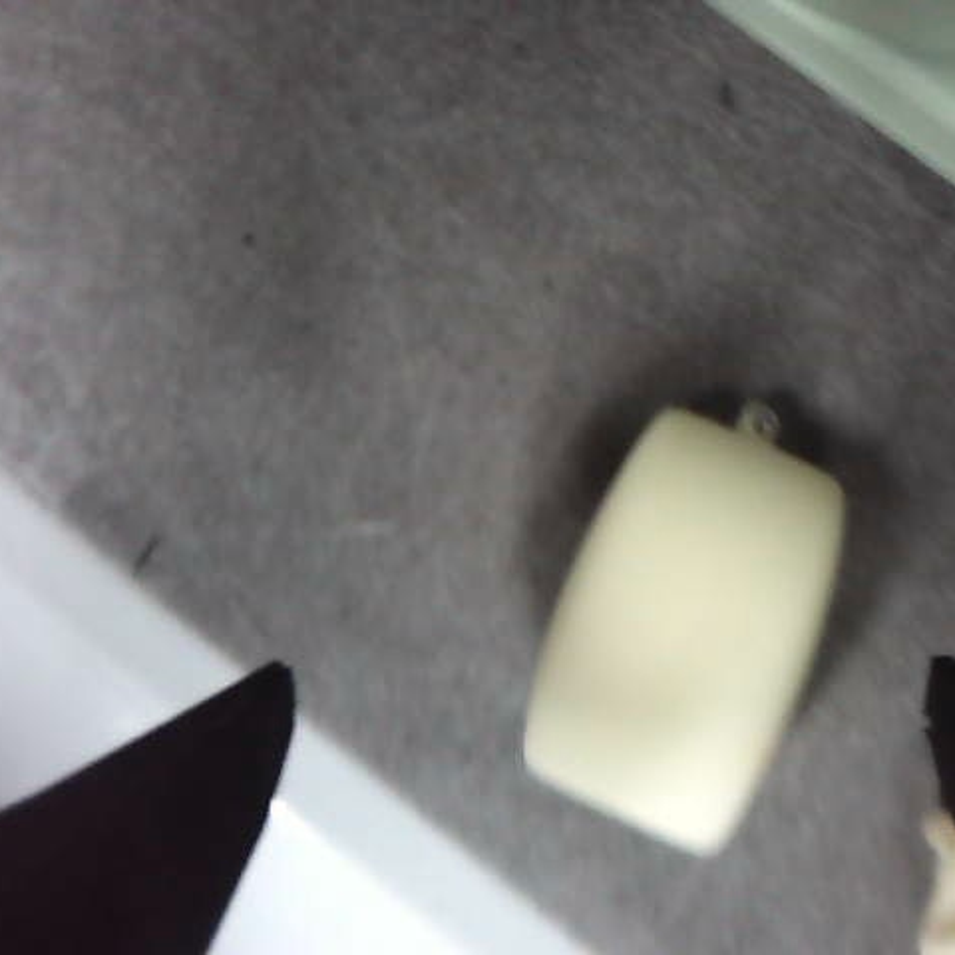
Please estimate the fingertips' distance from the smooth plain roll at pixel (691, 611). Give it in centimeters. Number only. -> 1.5
